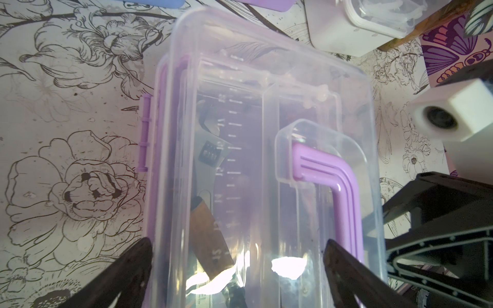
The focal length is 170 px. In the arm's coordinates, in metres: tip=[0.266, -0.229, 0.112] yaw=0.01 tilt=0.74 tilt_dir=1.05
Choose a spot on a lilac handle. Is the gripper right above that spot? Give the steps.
Lilac handle: at (324, 174)
Where the gripper would land: (199, 214)
Gap right in the picture: about 0.040 m
Gap up in the picture: about 0.038 m
Picture right, in the arm's axes = (cos(yaw), sin(yaw)) = (cos(0.01), sin(0.01)) = (1.000, 0.010)
Picture up, in the arm's axes = (-sin(yaw), cos(yaw)) = (-0.010, 1.000)
Move = gap right * picture right + gap up * picture up = 0.040 * (1.000, 0.010) + 0.038 * (-0.010, 1.000) = (0.040, 0.038) m
Goal = tip + move = (0.266, -0.229) + (0.040, 0.038) = (0.306, -0.191) m
Distance to move = sqrt(0.040^2 + 0.038^2) = 0.055 m
Lined up (within 0.02 m)? 0.055 >= 0.02, so no
